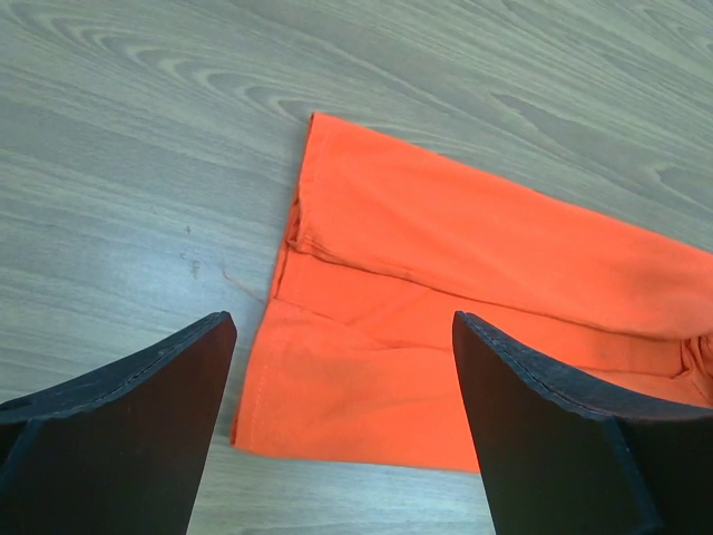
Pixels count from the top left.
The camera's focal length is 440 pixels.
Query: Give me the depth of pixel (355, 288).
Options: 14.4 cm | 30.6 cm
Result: 30.6 cm
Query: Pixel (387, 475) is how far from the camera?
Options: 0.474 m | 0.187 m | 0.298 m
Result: 0.298 m
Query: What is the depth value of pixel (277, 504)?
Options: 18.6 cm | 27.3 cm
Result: 27.3 cm
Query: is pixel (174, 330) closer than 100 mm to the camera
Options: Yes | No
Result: No
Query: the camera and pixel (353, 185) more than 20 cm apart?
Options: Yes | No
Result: Yes
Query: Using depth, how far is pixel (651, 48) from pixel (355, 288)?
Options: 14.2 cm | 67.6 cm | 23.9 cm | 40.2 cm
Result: 40.2 cm
